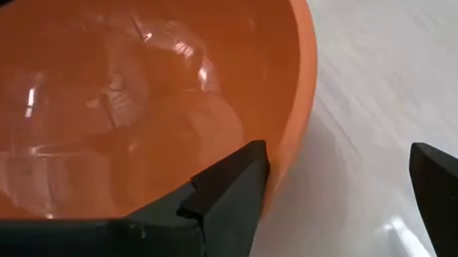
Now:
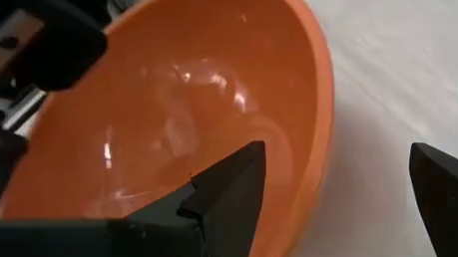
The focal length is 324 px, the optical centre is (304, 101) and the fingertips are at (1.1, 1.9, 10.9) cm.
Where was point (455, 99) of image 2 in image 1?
[414, 121]
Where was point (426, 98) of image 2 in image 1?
[388, 114]
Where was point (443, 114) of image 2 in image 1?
[400, 131]
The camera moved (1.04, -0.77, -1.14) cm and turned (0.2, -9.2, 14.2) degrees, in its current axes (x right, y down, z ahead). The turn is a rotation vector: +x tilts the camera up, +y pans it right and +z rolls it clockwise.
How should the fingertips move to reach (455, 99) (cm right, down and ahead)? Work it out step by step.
In image 1: (414, 121)
Lens distortion: small
With the camera's turn undone = (414, 121) rotated by (-0.2, 9.2, -14.2) degrees = (477, 87)
Shift in x = 477 - 455 = 22 px
Pixels from centre = 477 - 304 = 173 px
Depth = (focal length * move right - pixels from centre * move ahead) / shift = (324 * 1.04 - 173 * (-1.14)) / 22 = (336.96 - (-197.22)) / 22 = 534.18 / 22 = 24.3 cm
Right of the camera = (x - centre x) * depth / focal length = (455 - 304) * 24.3 / 324 = 11.3 cm
Down from the camera = (y - centre y) * depth / focal length = (99 - 101) * 24.3 / 324 = -0.1 cm
Offset = (right, down, depth) - fingertips = (11.3, -0.1, 24.3) - (1.1, 1.9, 10.9) = (10.2, -2.0, 13.4) cm
Would the fingertips close on that exact spot? no
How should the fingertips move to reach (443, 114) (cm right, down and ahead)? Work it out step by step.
In image 1: (400, 131)
Lens distortion: small
With the camera's turn undone = (400, 131) rotated by (-0.2, 9.2, -14.2) degrees = (464, 101)
Shift in x = 464 - 443 = 21 px
Pixels from centre = 464 - 304 = 160 px
Depth = (focal length * move right - pixels from centre * move ahead) / shift = (324 * 1.04 - 160 * (-1.14)) / 21 = (336.96 - (-182.4)) / 21 = 519.36 / 21 = 24.7 cm
Right of the camera = (x - centre x) * depth / focal length = (443 - 304) * 24.7 / 324 = 10.6 cm
Down from the camera = (y - centre y) * depth / focal length = (114 - 101) * 24.7 / 324 = 1.0 cm
Offset = (right, down, depth) - fingertips = (10.6, 1.0, 24.7) - (1.1, 1.9, 10.9) = (9.5, -0.9, 13.8) cm
Would the fingertips close on that exact spot? no
